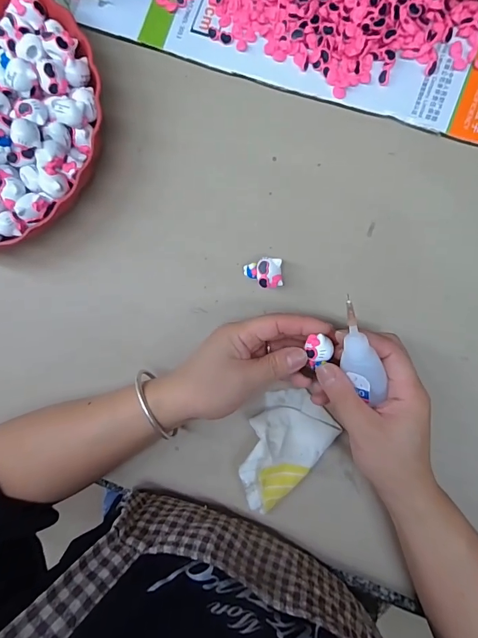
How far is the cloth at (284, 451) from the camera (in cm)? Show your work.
Edge pixels: (328, 412), (250, 509)
True span ~ 10.7 cm
Span in the image = sqrt((328 - 250)**2 + (509 - 412)**2) = 124 px
Focal length ~ 390 px
Depth = focal length * true span / span in the image = 390 * 10.7 / 124 = 33.7 cm
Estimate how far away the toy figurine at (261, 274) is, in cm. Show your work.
Edge pixels: (243, 272), (282, 272)
True span ~ 3.5 cm
Span in the image = 282 - 243 = 39 px
Depth = focal length * true span / span in the image = 390 * 3.5 / 39 = 35.0 cm
